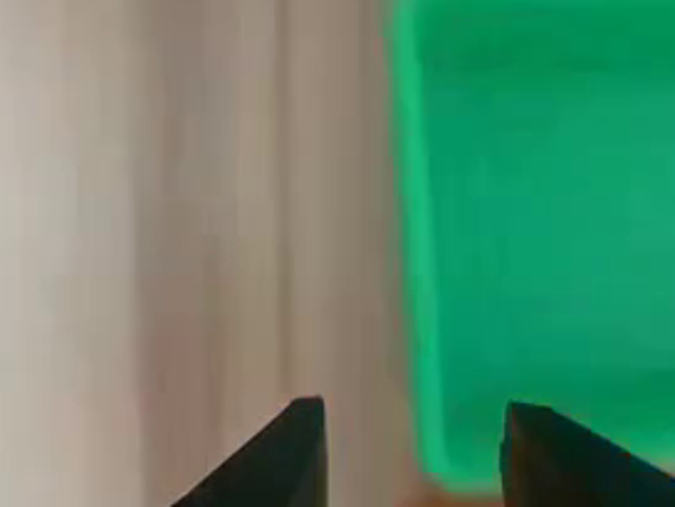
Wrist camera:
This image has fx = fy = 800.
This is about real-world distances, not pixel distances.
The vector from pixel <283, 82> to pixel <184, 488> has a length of 14.4 centimeters.
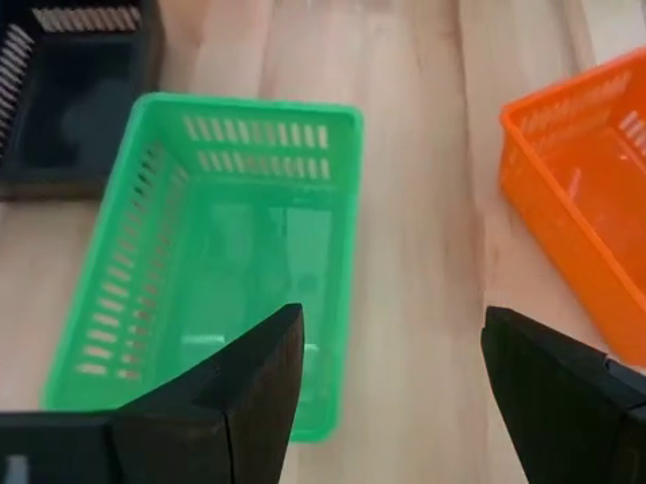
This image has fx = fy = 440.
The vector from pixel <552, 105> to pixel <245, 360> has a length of 21.8 centimeters.
